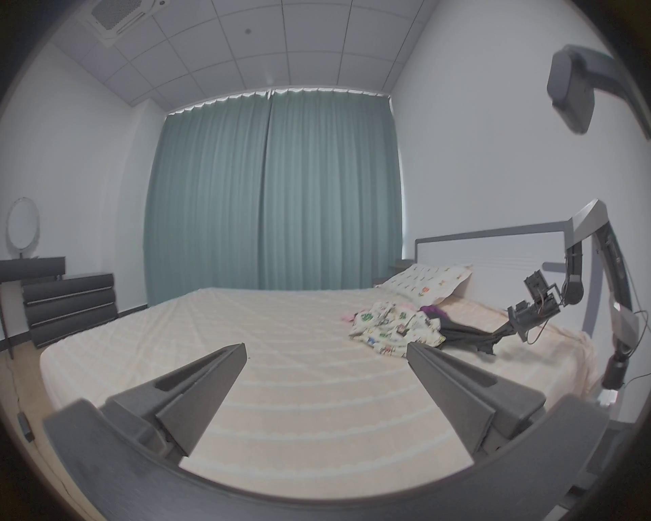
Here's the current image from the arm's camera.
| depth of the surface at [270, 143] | 5.9 ft |
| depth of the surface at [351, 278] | 6.3 ft |
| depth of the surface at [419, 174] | 4.9 ft |
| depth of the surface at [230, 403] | 1.0 ft |
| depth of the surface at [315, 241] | 6.1 ft |
